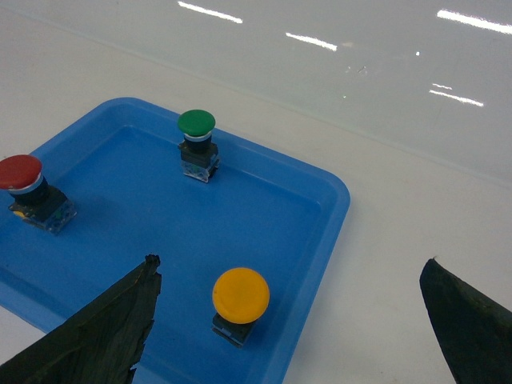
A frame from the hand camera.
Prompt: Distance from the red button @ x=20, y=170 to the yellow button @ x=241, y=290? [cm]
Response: I get 20.9cm.

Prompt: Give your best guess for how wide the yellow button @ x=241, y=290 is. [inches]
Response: That'd be about 1.5in.

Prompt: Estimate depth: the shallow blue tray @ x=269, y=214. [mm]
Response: Approximately 351mm.

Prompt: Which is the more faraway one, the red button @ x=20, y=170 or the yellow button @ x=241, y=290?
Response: I'd go with the red button.

